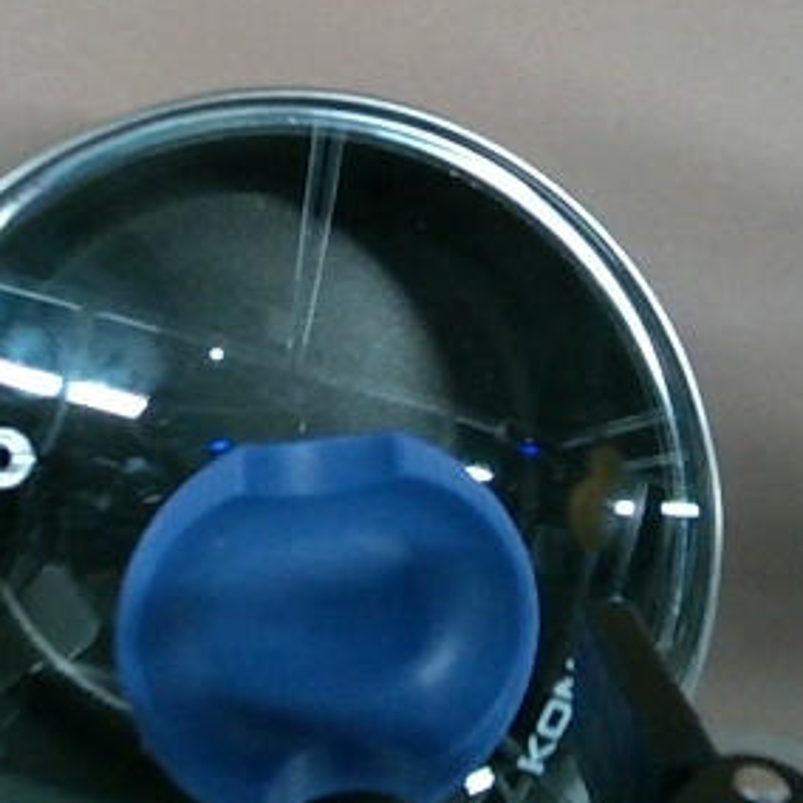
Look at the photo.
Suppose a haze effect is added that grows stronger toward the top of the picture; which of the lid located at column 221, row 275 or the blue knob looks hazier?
the lid
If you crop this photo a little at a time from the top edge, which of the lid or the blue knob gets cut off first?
the lid
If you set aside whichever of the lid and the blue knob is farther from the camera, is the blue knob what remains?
yes
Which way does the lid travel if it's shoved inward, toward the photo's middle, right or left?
right
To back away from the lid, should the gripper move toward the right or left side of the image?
right
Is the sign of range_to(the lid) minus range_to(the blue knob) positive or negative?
positive
